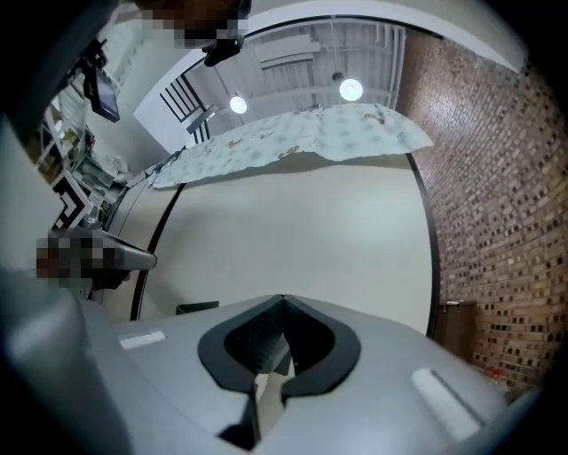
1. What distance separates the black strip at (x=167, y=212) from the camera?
51.2 centimeters
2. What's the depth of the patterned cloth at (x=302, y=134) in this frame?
33.9 centimeters
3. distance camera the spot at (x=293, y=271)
23.0 centimeters
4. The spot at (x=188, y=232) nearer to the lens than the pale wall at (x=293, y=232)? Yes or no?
no
